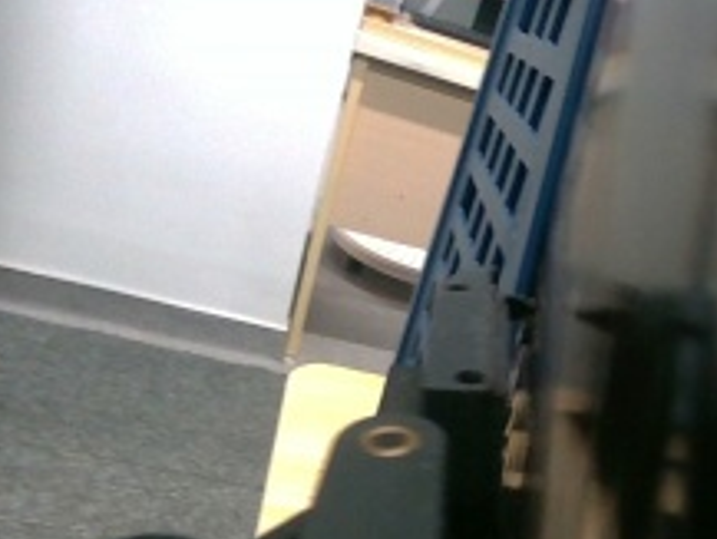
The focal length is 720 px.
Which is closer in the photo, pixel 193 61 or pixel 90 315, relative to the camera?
pixel 193 61

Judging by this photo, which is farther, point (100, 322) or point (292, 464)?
point (100, 322)

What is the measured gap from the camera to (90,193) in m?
1.477

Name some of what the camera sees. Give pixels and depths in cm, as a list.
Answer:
- box [533, 104]: 16.5 cm

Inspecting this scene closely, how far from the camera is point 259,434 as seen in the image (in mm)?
1369

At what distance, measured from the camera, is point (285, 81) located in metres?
1.377

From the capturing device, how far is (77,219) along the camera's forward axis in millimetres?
1498

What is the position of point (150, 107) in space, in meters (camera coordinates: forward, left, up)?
(1.404, 0.375, 0.299)

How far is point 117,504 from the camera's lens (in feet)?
3.767

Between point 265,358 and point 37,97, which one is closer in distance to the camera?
point 37,97

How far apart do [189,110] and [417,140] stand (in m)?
0.432

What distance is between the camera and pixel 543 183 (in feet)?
0.447

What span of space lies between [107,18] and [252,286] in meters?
0.562

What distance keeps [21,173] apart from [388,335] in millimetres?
857

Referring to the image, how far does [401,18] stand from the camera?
4.878 feet

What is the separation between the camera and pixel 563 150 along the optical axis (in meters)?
0.136

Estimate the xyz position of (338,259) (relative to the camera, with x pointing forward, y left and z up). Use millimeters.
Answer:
(2154, 48, 28)

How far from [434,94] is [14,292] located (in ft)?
3.050
